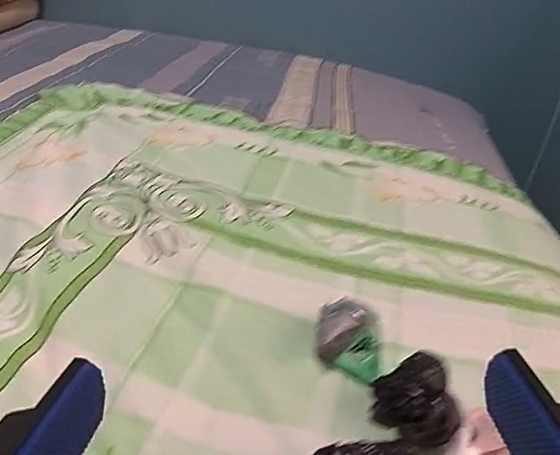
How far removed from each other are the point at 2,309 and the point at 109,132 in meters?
0.402

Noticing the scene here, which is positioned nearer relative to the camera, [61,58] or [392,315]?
[392,315]

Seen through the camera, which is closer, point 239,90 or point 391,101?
point 239,90

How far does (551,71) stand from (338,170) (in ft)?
4.102

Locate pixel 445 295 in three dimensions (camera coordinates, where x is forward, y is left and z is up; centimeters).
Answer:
(49.4, -18.0, -7.4)

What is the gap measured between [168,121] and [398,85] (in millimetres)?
942

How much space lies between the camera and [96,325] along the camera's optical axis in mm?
392

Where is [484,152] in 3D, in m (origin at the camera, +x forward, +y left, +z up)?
(1.073, -0.494, 0.181)

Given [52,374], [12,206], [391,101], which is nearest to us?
[52,374]

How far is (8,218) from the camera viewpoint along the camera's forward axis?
1.606 ft

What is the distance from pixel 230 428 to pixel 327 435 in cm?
7.4

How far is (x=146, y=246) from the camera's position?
49.6 cm

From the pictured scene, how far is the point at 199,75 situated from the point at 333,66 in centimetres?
52.4

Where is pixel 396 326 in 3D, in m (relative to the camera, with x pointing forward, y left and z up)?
(0.453, -0.114, -0.097)

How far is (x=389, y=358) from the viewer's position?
1.366ft

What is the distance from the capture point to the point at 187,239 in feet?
1.700

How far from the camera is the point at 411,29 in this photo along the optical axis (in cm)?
150.3

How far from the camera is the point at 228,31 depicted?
1.634 meters

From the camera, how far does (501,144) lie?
1629 mm

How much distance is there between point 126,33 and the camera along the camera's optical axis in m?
1.581

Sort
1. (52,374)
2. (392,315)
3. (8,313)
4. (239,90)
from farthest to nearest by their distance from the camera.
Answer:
(239,90) → (392,315) → (8,313) → (52,374)

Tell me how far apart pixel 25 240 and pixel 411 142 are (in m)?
0.800

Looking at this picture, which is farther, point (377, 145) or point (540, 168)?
point (540, 168)
